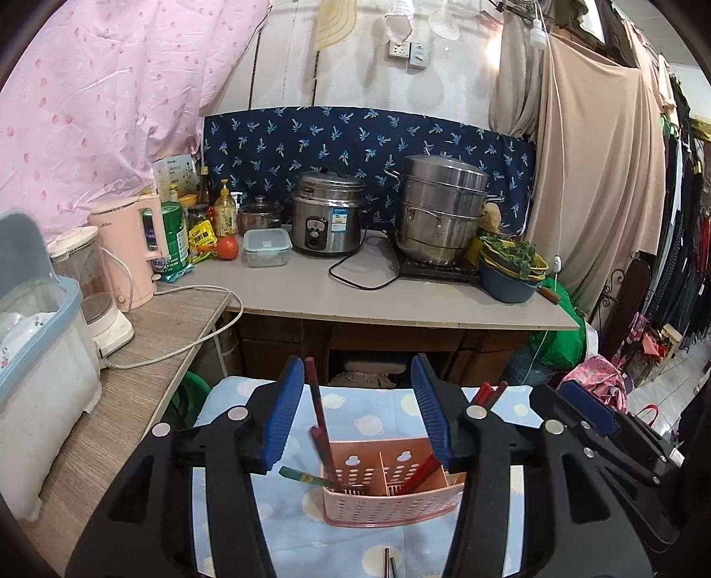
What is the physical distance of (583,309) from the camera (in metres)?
1.04

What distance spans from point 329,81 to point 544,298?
1209 millimetres

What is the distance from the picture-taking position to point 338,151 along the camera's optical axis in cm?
96.8

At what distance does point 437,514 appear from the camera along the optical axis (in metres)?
0.26

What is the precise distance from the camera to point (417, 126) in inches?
36.05

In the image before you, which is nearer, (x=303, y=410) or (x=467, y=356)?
(x=303, y=410)

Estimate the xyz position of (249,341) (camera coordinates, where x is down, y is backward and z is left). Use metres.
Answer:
(0.165, -0.792, 0.332)

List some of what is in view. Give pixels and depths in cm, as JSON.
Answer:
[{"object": "stacked steel steamer pot", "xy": [438, 209], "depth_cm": 73.0}, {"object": "pink kettle", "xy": [133, 249], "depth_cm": 45.3}, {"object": "rice cooker", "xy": [327, 218], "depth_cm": 81.0}, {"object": "grey counter", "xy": [400, 303], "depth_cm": 69.8}, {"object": "pink perforated utensil holder", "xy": [391, 498], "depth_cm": 19.0}, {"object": "red chopstick", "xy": [321, 423], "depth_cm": 22.5}]

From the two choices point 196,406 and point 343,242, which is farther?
point 343,242

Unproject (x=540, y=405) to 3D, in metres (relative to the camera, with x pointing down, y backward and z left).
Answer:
(0.070, -0.126, -0.110)

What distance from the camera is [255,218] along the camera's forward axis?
94.0 centimetres

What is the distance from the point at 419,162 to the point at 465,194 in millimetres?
158

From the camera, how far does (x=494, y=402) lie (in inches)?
8.76

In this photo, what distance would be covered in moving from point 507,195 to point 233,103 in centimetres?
125.3

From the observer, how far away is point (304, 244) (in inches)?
33.49

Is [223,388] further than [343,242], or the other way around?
[343,242]

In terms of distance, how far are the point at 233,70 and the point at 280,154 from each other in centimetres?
50.3

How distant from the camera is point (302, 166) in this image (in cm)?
100.3
